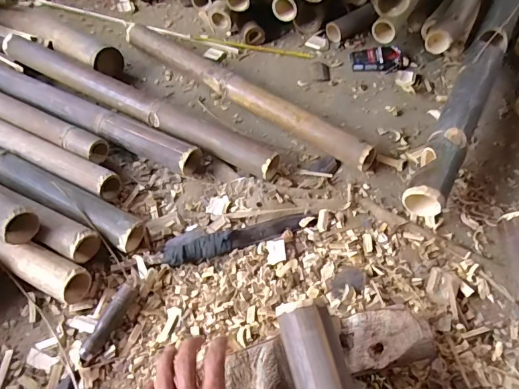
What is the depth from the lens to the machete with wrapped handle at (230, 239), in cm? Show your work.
Edges: (147, 262), (313, 215)
Physical size across the line of sight ≈ 27.5 cm
Apparent size = √((313 − 147)² + (262 − 215)²) = 173 px
Focal length ≈ 410 px
Distance = focal length × physical size ÷ apparent size = 410 × 27.5 ÷ 173 = 65.2 cm
